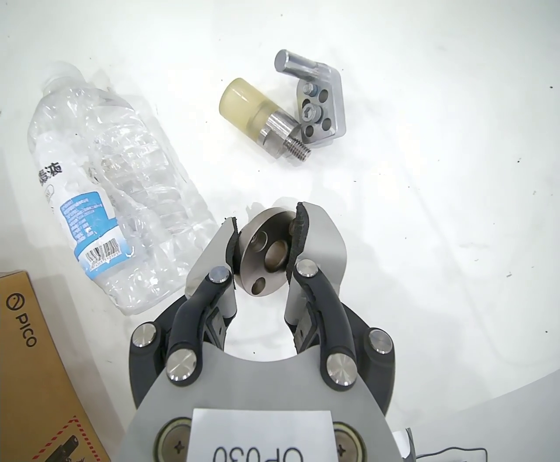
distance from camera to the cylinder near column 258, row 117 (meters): 0.122
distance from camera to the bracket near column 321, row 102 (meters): 0.116
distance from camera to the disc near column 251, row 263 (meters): 0.102
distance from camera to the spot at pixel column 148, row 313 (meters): 0.194
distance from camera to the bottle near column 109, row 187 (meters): 0.126
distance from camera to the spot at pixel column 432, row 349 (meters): 0.143
